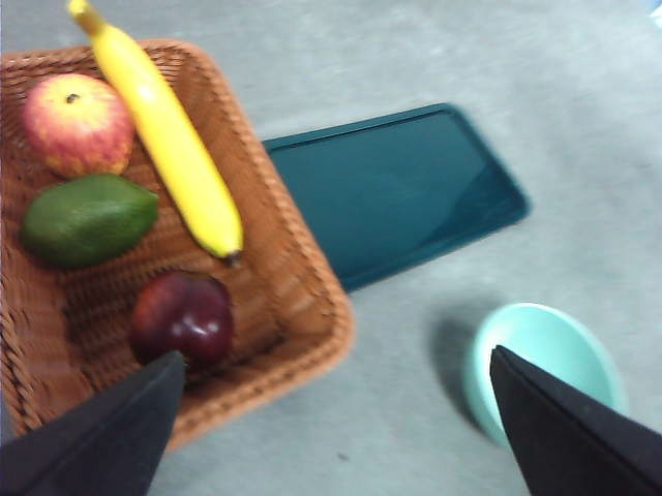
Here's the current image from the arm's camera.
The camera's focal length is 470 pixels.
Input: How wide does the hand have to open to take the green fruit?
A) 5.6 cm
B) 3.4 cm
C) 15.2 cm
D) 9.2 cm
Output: A) 5.6 cm
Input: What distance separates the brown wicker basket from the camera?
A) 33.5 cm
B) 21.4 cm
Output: A) 33.5 cm
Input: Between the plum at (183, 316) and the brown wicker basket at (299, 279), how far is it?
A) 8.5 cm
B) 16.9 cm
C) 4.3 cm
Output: A) 8.5 cm
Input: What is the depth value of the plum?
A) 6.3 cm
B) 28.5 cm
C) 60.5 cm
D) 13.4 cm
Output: B) 28.5 cm
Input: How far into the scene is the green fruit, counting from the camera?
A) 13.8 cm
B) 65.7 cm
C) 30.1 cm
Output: C) 30.1 cm
